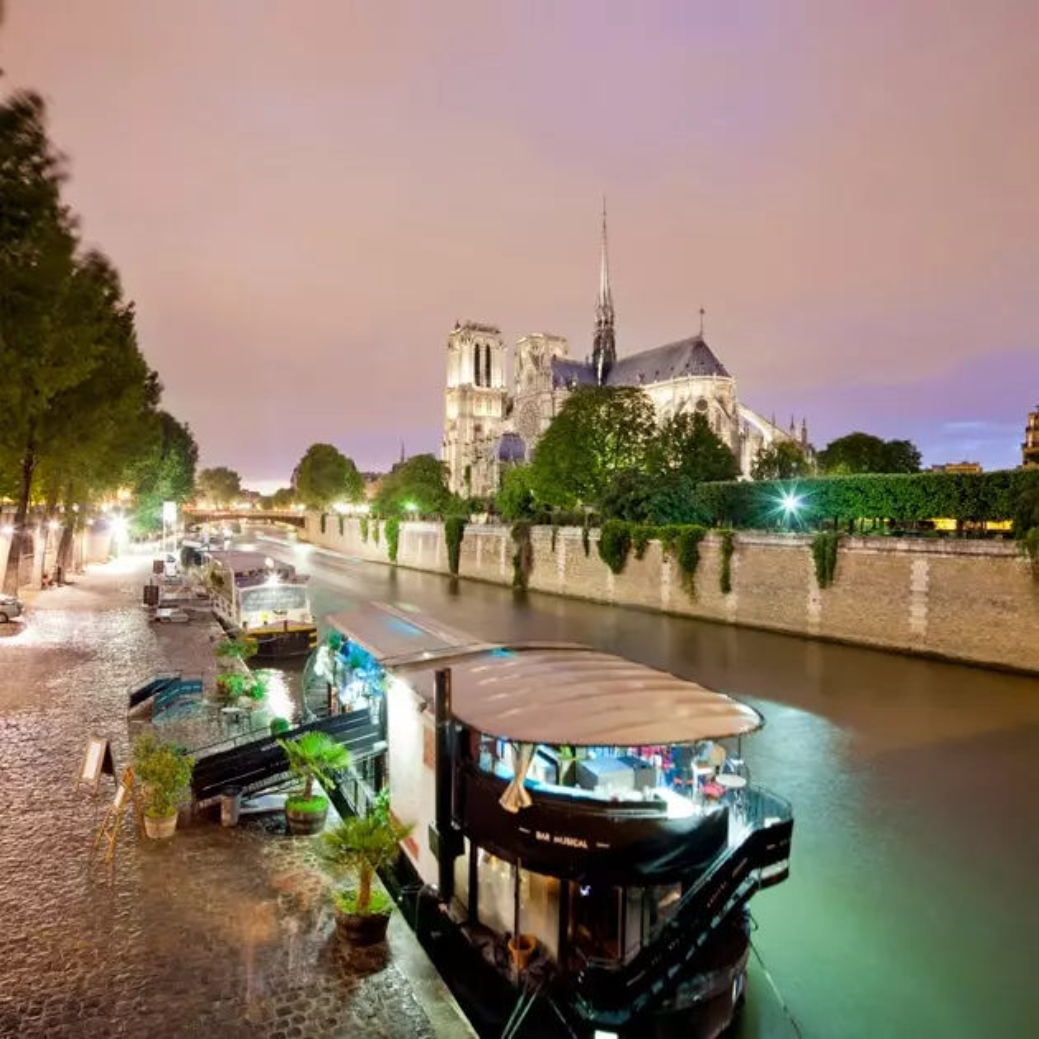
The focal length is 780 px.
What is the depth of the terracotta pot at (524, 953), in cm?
724.2
